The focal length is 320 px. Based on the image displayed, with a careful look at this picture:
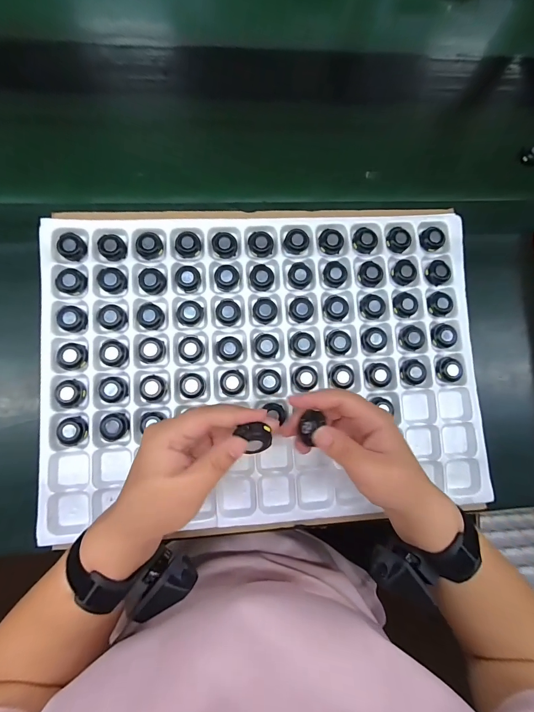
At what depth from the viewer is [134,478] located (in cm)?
23.6

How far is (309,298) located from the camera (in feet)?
1.290

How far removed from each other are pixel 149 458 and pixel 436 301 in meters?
0.369

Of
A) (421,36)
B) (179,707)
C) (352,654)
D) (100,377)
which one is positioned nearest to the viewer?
(179,707)

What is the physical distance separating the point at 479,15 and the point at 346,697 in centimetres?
106.4

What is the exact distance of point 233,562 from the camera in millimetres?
358

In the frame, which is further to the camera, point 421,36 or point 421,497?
point 421,36

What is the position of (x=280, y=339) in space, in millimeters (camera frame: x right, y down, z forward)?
(16, -20, 386)

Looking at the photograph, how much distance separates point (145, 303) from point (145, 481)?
0.215 m

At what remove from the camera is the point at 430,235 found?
1.348 feet

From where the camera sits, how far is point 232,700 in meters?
0.212

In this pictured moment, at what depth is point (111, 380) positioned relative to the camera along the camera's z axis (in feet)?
1.193

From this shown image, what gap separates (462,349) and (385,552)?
0.840 feet

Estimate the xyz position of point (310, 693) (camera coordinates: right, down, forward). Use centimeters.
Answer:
(2.9, 22.6, 21.7)

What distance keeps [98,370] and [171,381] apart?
0.274 ft

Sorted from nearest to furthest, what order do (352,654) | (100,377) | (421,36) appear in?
(352,654) < (100,377) < (421,36)

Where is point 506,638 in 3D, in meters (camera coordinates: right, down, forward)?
(0.220, 0.260, 0.298)

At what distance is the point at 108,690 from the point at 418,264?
1.593 feet

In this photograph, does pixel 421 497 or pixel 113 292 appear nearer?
pixel 421 497

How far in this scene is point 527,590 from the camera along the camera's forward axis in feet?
1.007

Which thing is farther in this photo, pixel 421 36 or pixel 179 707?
pixel 421 36

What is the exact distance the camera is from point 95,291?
1.223 ft

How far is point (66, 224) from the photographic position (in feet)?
1.229
